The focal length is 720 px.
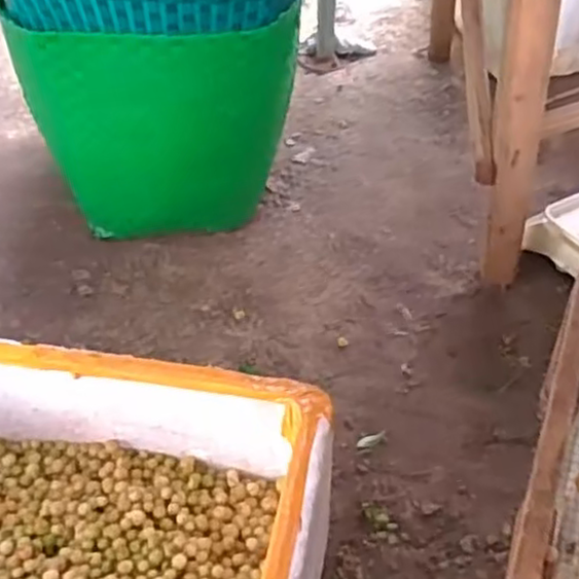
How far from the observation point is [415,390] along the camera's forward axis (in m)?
1.058

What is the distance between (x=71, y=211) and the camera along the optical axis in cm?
134.8

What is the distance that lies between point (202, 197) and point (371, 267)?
0.324 metres

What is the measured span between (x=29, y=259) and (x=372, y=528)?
0.758 metres

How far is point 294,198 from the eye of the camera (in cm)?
137.5

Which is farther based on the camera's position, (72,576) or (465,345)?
(465,345)

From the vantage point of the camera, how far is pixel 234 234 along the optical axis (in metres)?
1.316

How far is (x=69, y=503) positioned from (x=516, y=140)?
732 millimetres

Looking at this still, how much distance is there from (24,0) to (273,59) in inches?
14.15

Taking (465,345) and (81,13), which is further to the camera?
(465,345)

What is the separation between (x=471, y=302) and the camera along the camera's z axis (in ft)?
3.832

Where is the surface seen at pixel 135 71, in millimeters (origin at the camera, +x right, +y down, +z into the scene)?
(-223, -315, 1050)

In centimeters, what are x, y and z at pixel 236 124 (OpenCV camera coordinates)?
(-8.7, -26.8, 118.3)

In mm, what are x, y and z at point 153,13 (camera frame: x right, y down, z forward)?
(-183, -370, 980)

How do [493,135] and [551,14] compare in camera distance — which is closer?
[551,14]

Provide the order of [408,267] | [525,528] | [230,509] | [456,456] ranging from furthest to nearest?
1. [408,267]
2. [456,456]
3. [230,509]
4. [525,528]

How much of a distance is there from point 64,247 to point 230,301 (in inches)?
13.15

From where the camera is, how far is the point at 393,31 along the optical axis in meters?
1.792

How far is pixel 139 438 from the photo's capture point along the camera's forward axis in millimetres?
796

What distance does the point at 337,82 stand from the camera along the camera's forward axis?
1641 millimetres

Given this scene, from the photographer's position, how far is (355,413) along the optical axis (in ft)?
3.393

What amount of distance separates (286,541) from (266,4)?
0.743 metres

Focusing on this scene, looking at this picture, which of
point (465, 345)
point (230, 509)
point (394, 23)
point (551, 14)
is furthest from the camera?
point (394, 23)
